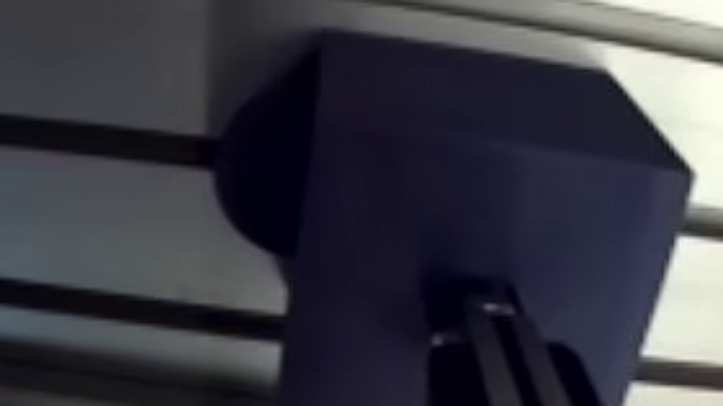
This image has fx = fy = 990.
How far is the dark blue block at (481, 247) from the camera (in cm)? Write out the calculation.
Real size ≈ 7.2 cm
Endpoints: (300, 237), (667, 259)
Size in pixels = √((667 − 300)² + (259 − 237)²) = 368 px
Distance from the camera = focal length × real size ÷ size in pixels = 990 × 7.2 ÷ 368 = 19.4 cm
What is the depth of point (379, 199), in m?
0.18
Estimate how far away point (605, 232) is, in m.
0.18
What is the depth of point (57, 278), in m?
0.27
